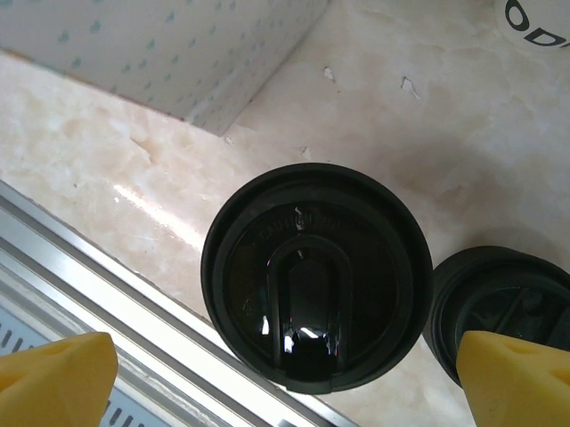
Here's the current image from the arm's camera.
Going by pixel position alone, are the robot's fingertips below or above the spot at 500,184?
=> In the photo, the robot's fingertips are below the spot at 500,184.
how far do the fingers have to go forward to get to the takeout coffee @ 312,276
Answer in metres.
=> Only counting the approach direction, the takeout coffee @ 312,276 is forward of the fingertip plane by 0.029 m.
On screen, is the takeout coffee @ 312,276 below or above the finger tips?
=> In the picture, the takeout coffee @ 312,276 is above the finger tips.
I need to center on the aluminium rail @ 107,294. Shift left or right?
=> From the hand's current position, the aluminium rail @ 107,294 is to the left.
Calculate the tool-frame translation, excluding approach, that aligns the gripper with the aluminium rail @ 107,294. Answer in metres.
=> The sideways and vertical offset from the gripper's axis to the aluminium rail @ 107,294 is 0.137 m to the left and 0.097 m down.
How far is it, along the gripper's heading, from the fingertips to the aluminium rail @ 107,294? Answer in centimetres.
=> To be level with the aluminium rail @ 107,294, the gripper must still advance 14.7 cm.
